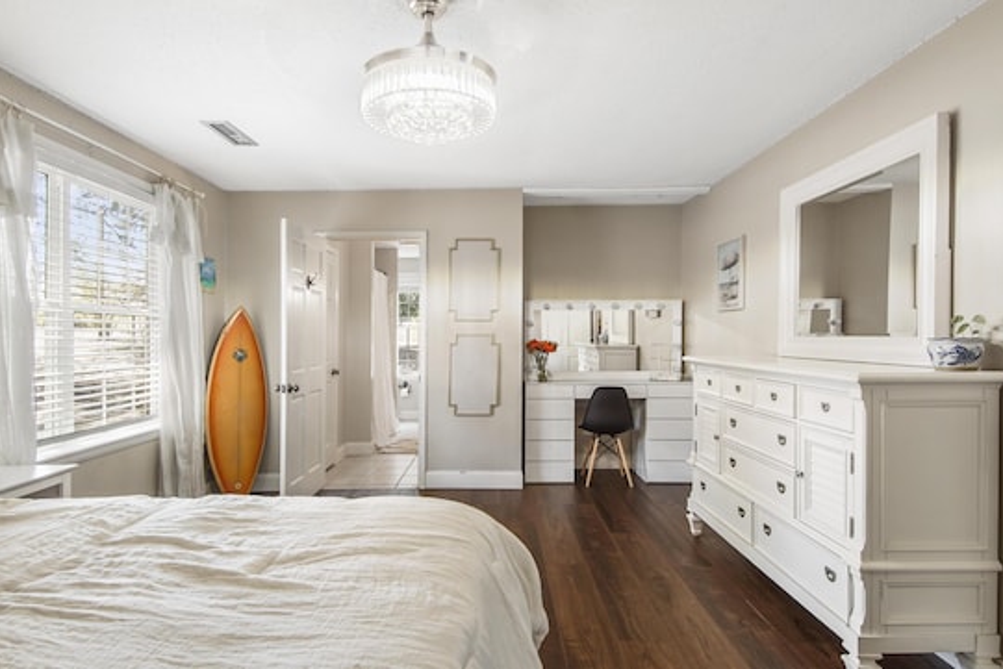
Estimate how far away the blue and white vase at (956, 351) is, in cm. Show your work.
Endpoints: (927, 353), (986, 353)
Physical size ≈ 21.1 cm
Apparent size = 986 − 927 = 59 px
Focal length ≈ 520 px
Depth = focal length × physical size ÷ apparent size = 520 × 21.1 ÷ 59 = 186.0 cm
